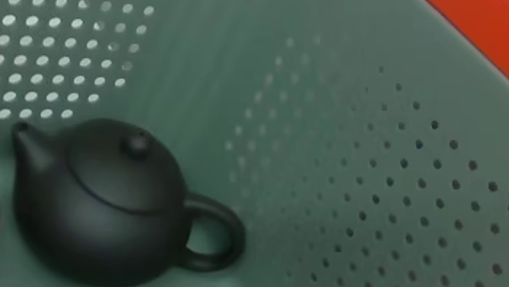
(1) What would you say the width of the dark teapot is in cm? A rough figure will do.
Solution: ~9 centimeters
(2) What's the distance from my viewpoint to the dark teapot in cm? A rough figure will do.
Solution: ~36 centimeters
